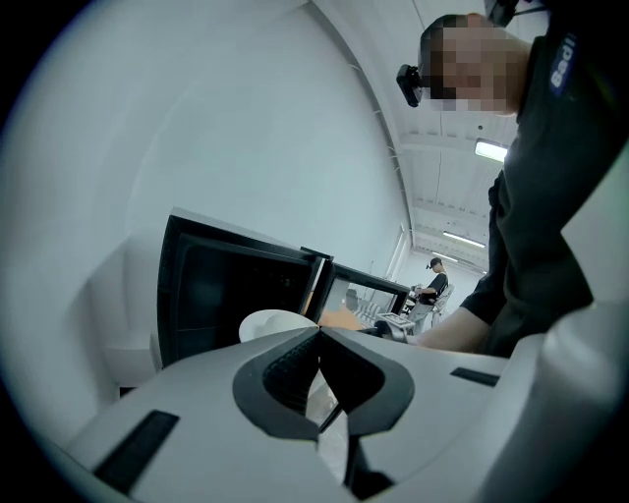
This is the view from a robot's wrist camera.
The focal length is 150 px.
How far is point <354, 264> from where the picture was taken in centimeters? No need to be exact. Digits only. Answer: 182
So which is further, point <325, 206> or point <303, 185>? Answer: point <325, 206>
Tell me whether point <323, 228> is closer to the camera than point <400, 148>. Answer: Yes.
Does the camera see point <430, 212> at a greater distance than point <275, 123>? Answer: Yes.
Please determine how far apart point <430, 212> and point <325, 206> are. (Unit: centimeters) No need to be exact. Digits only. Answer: 310
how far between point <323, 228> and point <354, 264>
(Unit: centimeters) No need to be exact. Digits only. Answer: 82
